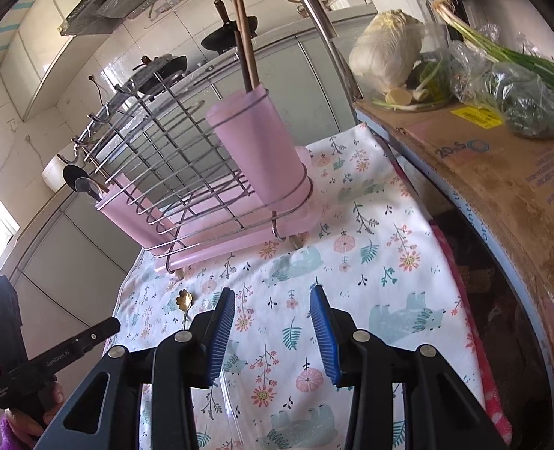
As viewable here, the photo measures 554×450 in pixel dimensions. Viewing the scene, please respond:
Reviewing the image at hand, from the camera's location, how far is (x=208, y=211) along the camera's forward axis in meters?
0.325

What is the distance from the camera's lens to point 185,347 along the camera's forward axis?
0.221ft

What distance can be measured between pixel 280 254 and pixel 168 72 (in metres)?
1.156

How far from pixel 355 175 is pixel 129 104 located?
1671 mm

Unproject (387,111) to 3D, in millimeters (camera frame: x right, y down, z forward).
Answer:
(195, -203, 340)

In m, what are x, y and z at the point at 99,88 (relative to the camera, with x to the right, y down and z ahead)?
(-1.277, -1.012, 1.074)

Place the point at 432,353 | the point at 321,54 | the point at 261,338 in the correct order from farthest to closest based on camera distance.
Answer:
the point at 321,54 > the point at 261,338 > the point at 432,353

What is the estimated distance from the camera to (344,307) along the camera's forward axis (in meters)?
0.186

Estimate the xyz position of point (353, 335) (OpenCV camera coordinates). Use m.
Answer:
(0.029, 0.041, 0.075)

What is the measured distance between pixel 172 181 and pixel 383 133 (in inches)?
39.86

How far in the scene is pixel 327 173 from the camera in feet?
1.062

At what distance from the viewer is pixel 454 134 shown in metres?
0.224

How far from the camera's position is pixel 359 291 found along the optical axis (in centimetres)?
18.8

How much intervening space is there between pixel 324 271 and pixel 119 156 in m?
1.179

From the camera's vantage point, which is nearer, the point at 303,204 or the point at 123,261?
the point at 303,204

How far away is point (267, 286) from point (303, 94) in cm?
86.3

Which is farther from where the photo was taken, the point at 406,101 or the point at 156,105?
the point at 156,105

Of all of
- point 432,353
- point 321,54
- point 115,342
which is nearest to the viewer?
point 432,353

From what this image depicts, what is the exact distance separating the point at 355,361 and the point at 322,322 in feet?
0.090

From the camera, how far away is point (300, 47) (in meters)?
0.705

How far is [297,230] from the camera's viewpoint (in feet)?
0.793

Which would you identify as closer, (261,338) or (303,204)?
(261,338)

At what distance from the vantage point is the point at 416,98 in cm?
29.1
